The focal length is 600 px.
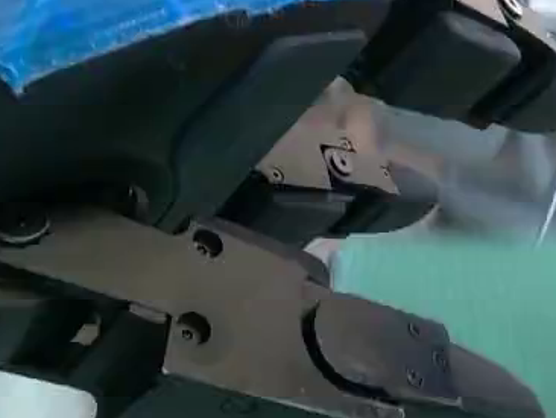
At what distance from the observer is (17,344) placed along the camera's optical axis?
0.068 metres

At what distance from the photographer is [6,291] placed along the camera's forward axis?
0.210ft

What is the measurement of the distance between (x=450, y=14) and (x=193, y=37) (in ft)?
0.201

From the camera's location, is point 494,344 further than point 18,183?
Yes

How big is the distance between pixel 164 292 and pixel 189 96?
2.2 cm

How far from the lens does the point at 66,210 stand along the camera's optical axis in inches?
2.68

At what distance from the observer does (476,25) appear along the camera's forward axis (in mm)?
109

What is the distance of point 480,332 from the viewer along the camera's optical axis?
0.371 metres

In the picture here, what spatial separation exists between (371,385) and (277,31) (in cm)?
4.7

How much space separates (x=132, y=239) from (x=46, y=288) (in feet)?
0.035

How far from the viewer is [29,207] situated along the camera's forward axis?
6.6cm

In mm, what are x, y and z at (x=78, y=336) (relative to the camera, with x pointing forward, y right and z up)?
(73, -24, -15)

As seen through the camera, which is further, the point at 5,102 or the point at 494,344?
the point at 494,344

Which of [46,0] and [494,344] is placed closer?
[46,0]

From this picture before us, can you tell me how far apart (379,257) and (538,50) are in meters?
0.352

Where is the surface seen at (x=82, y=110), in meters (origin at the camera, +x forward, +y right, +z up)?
(0.060, -0.019, 0.009)

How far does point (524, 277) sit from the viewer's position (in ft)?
1.352

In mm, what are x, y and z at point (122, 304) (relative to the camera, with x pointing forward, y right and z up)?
(68, -17, -11)

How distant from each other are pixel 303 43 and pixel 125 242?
0.098ft

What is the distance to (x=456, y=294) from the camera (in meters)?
0.408

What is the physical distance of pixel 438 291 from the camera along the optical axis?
41.5 cm
